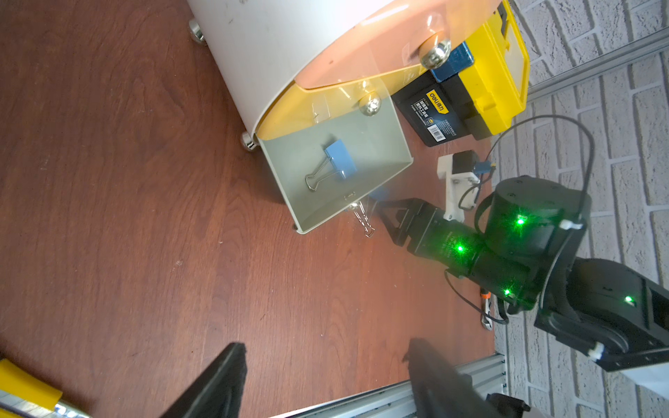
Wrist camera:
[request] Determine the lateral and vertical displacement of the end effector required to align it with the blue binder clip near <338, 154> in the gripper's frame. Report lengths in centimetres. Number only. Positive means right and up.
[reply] 1.2, 0.5
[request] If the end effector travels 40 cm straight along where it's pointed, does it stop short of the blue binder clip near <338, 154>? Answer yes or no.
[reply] no
